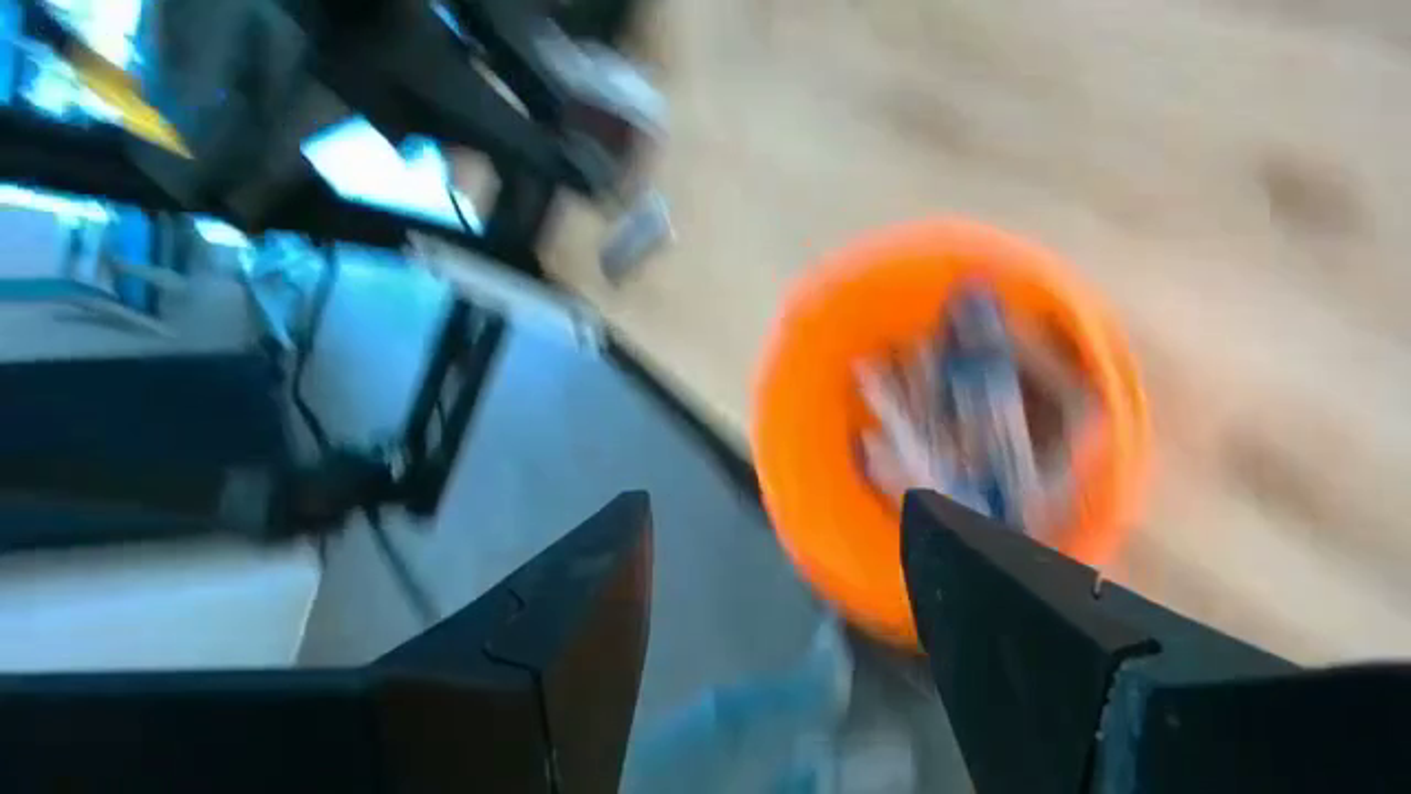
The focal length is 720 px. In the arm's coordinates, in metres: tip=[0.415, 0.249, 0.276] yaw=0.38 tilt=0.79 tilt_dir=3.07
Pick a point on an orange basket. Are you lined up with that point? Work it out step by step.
Orange basket: pixel (865, 301)
Going straight down, the gripper lands at: (1169, 419)
Offset right in the picture ~ -0.103 m
Offset up in the picture ~ 0.053 m
Picture right, in the arm's axes = (cos(yaw), sin(yaw)) = (cos(0.38), sin(0.38)) = (0.929, 0.371)
Picture up, in the arm's axes = (-sin(yaw), cos(yaw)) = (-0.371, 0.929)
Move = offset right * picture right + offset up * picture up = -0.103 * (0.929, 0.371) + 0.053 * (-0.371, 0.929) = (-0.115, 0.011) m
Goal = tip + move = (0.415, 0.249) + (-0.115, 0.011) = (0.300, 0.260) m
Distance to move = sqrt((-0.115)**2 + 0.011**2) = 0.116 m
Lined up (within 0.02 m)? 0.116 >= 0.02, so no
